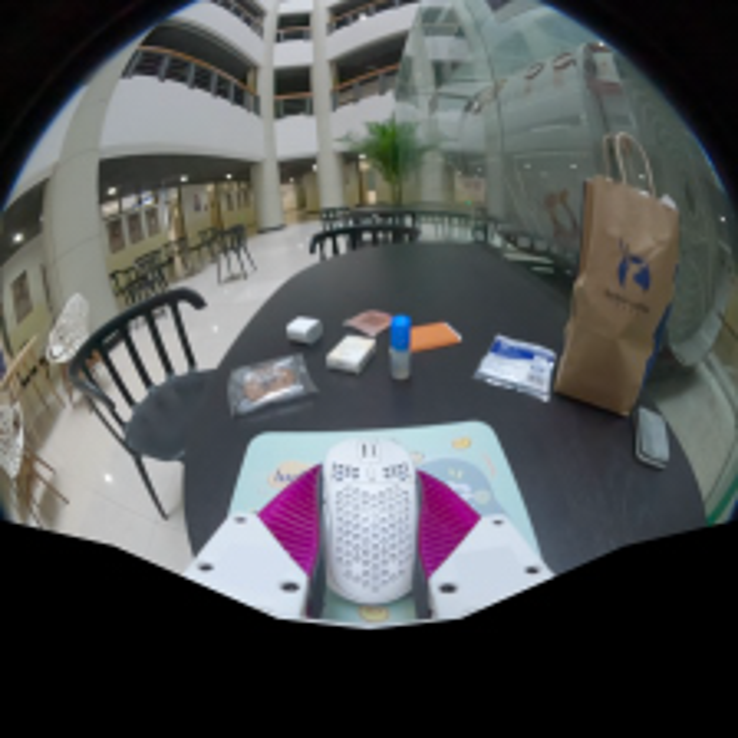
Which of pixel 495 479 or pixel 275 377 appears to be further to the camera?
pixel 275 377

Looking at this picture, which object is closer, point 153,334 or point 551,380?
point 551,380

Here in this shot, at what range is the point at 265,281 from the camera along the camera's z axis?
11.921 feet

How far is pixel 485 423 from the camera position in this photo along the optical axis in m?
0.30

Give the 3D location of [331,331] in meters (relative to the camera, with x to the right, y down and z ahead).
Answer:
(-0.069, -0.066, 0.513)

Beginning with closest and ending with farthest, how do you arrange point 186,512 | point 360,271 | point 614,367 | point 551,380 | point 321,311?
point 186,512, point 614,367, point 551,380, point 321,311, point 360,271

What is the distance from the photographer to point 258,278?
3.84m

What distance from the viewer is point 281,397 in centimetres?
35.8

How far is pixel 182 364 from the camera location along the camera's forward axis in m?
2.12

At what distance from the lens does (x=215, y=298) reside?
3377mm

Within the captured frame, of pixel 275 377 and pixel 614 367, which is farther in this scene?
pixel 275 377

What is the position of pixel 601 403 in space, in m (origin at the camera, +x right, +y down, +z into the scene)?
(0.308, 0.047, 0.287)

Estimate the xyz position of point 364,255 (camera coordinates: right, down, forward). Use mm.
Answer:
(-21, -419, 1019)

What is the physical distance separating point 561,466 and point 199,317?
11.415ft

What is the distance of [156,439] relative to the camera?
0.67 meters

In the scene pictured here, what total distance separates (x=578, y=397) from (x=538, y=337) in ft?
0.58

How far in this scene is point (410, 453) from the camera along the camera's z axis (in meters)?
0.28

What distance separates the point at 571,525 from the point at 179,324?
3.916 ft

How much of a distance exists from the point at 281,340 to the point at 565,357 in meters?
0.45

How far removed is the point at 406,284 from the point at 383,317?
203 millimetres

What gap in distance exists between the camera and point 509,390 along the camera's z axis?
0.35 meters

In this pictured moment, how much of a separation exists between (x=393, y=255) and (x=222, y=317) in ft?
7.98

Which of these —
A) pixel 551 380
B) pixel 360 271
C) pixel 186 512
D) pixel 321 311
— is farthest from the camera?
pixel 360 271
